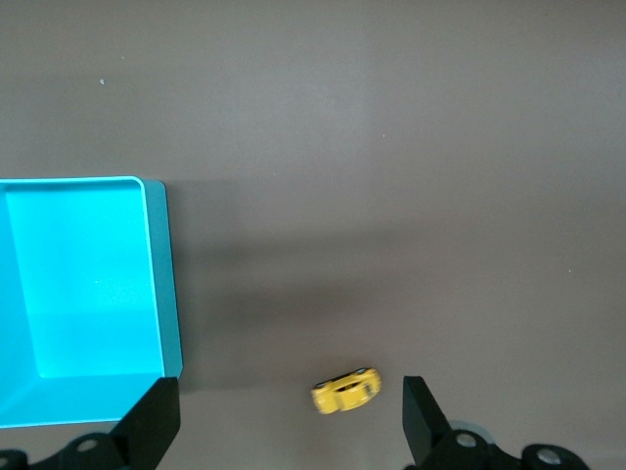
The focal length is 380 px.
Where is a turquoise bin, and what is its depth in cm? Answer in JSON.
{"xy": [90, 337], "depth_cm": 57.4}
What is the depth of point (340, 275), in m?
0.582
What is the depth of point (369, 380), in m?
0.602
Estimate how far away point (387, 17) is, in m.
0.506
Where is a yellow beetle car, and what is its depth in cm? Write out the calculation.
Location: (350, 391)
Edges: (315, 403), (379, 380)
Size in pixels = sqrt((379 - 315)^2 + (403 - 380)^2) = 68 px
Physical size ≈ 11.0 cm
Distance from the camera = focal length * physical size / size in pixels = 380 * 11.0 / 68 = 61.5 cm
